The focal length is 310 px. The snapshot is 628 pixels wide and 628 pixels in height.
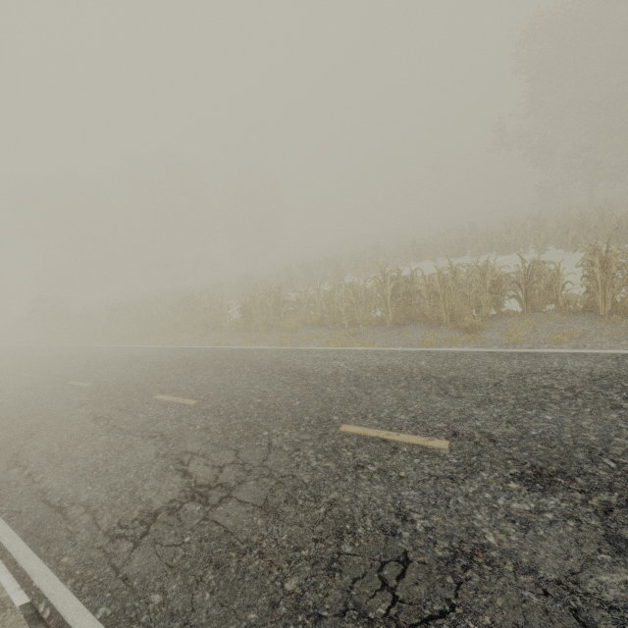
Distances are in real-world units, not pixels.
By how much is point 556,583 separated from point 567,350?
5170 mm

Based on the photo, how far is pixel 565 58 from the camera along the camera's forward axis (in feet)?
78.6

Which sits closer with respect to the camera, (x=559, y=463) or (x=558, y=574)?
(x=558, y=574)

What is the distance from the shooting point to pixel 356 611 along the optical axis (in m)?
2.91

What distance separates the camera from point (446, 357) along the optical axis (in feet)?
24.0

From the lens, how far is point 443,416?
5203 millimetres

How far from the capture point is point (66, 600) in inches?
147

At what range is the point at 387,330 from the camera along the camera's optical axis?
415 inches

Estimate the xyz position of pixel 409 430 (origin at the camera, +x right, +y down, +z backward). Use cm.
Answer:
(154, 187, -505)

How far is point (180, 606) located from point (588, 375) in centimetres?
688

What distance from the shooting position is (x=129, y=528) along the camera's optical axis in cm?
449

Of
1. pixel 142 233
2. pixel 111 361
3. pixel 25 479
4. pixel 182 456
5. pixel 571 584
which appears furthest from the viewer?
pixel 142 233

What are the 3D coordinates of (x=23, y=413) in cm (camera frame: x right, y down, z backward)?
(-911, 312, -984)

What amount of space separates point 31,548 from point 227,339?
31.6ft

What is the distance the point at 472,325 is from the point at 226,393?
22.7 ft

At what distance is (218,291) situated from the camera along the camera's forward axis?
76.2ft

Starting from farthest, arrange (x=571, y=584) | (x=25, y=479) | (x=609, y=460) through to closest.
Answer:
(x=25, y=479)
(x=609, y=460)
(x=571, y=584)

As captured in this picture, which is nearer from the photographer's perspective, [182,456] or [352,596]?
[352,596]

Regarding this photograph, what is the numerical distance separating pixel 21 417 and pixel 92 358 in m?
5.72

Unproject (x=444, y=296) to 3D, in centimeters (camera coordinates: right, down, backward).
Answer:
(402, -53, -972)

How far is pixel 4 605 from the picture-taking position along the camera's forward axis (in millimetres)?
3967

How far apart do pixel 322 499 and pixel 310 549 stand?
648 millimetres

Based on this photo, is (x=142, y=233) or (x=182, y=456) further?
(x=142, y=233)
